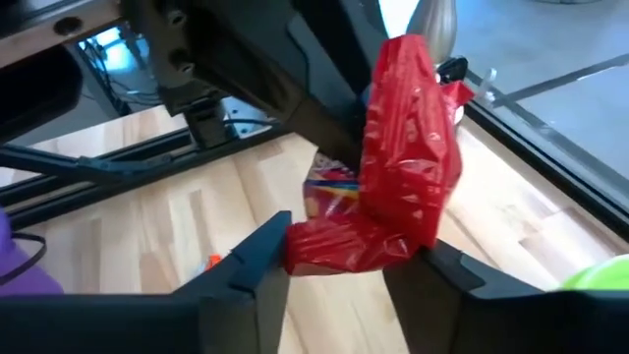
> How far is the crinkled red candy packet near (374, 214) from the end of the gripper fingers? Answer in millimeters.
32 millimeters
